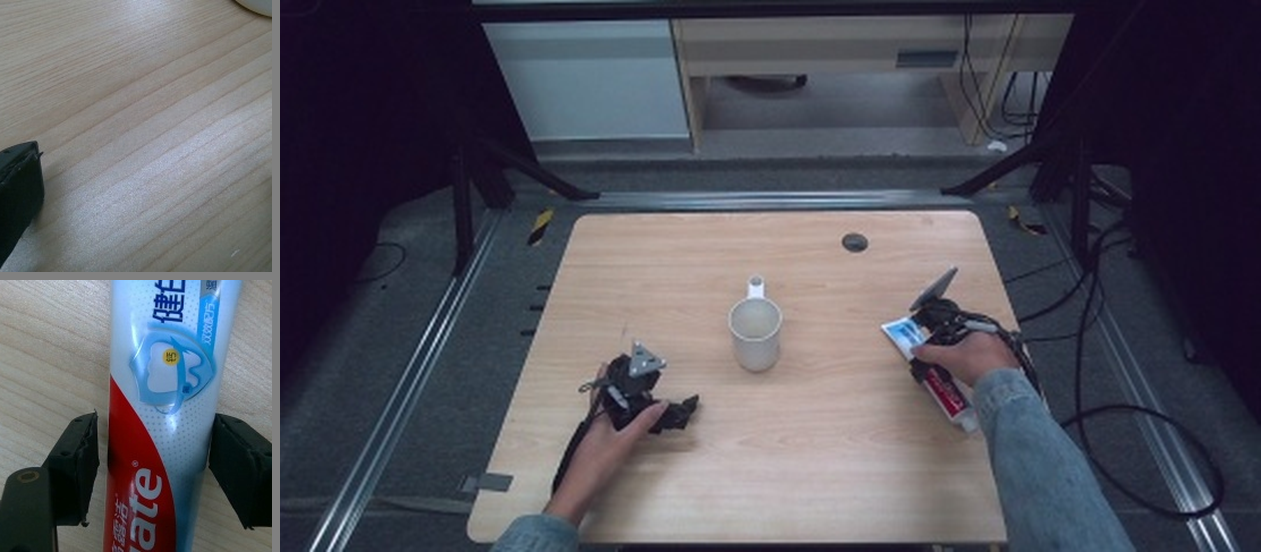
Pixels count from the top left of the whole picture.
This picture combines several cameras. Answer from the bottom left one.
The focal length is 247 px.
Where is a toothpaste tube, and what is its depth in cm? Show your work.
Position in the image: (160, 420)
Edge pixels: (109, 413), (213, 417)
Size in pixels = sqrt((213 - 109)**2 + (417 - 413)**2) = 104 px
Physical size ~ 3.4 cm
Distance from the camera = focal length * physical size / size in pixels = 247 * 3.4 / 104 = 8.1 cm
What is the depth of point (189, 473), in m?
0.081
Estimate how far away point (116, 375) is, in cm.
9.1
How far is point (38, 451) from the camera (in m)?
0.117
